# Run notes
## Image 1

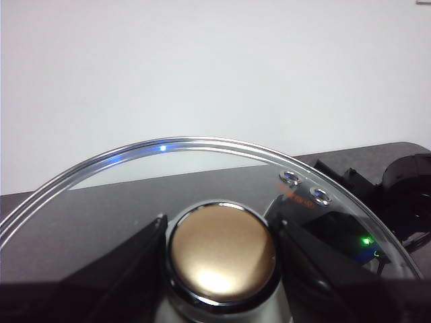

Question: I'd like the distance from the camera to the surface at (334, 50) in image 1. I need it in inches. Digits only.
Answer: 34.8

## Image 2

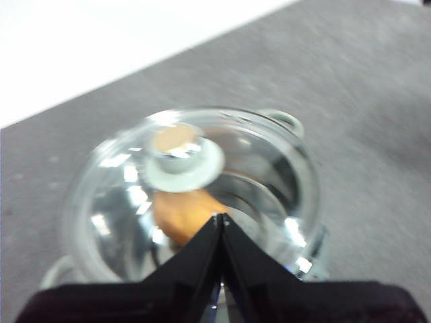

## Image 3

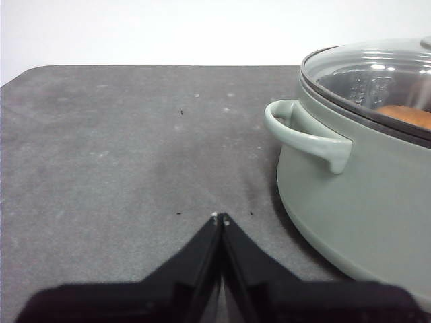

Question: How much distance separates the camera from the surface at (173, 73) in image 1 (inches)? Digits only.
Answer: 30.7

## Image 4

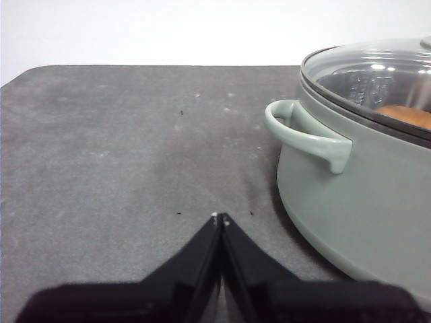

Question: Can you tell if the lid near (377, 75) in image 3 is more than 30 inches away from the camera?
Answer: No.

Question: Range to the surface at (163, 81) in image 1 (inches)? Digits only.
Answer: 30.8

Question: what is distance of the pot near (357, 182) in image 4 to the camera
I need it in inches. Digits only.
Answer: 7.6

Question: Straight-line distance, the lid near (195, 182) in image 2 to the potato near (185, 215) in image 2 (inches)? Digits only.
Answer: 1.4

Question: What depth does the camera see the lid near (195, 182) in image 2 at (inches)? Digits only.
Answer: 9.9

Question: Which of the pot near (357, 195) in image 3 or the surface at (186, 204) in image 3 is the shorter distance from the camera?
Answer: pot near (357, 195) in image 3

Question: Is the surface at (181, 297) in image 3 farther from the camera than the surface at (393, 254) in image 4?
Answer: No.

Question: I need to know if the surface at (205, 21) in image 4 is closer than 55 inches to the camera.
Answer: Yes.

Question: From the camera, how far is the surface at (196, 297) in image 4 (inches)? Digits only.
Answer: 3.0

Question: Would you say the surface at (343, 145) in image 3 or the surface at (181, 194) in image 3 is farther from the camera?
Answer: surface at (181, 194) in image 3

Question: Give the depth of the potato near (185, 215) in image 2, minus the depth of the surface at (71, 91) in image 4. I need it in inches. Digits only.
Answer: -12.0

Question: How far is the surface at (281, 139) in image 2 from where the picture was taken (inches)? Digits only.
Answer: 12.9

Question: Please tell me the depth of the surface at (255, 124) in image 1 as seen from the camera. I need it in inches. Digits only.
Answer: 36.5

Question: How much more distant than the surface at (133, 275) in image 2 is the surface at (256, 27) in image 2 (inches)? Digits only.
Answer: 21.4

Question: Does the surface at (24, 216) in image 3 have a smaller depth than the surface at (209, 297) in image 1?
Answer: No.

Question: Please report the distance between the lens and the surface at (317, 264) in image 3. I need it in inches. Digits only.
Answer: 10.1

